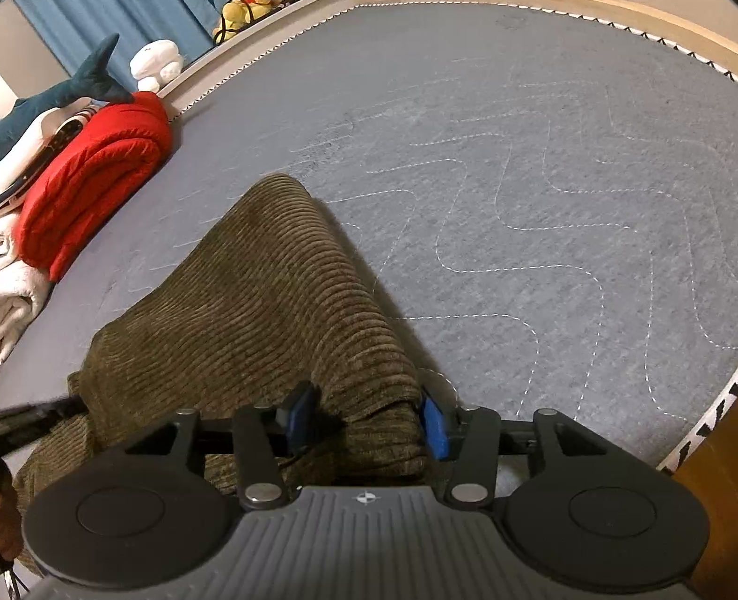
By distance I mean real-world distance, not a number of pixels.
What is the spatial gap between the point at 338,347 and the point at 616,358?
144 millimetres

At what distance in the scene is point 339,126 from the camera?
415 mm

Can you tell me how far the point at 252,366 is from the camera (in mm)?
174

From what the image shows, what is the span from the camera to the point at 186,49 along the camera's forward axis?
137.3 centimetres

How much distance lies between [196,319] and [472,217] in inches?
8.03

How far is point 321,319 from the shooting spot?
0.518 ft

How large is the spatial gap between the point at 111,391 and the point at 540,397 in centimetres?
31.4

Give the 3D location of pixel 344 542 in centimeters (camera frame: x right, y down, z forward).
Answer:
(-0.4, 3.7, 4.4)

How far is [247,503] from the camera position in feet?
0.172

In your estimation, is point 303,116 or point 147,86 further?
point 147,86

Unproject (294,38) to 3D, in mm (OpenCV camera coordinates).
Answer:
(-295, -1043, 1093)

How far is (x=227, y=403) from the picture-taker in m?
0.173

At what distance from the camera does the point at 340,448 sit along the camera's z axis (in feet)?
0.395

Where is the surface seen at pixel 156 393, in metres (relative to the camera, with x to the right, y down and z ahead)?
(-0.144, 0.061, 0.200)

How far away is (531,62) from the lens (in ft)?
1.104

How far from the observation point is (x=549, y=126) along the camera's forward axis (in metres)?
0.261

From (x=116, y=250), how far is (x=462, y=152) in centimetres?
68.5

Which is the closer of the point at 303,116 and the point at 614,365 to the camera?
the point at 614,365

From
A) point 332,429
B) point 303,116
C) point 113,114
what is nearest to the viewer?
point 332,429

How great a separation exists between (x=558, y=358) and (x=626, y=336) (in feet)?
0.140

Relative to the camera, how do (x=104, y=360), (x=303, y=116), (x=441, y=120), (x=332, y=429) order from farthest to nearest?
(x=303, y=116)
(x=441, y=120)
(x=104, y=360)
(x=332, y=429)

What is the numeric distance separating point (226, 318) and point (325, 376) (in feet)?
0.298

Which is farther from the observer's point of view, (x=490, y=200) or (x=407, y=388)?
(x=490, y=200)
